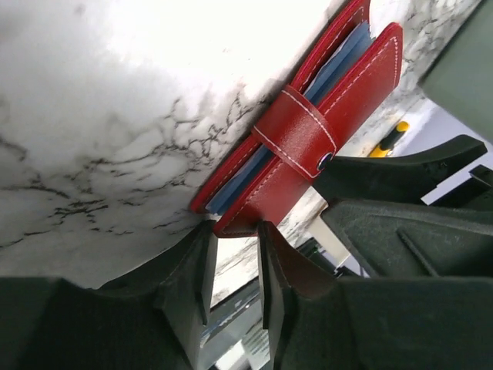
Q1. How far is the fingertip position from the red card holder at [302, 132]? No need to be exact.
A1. Around 6 centimetres

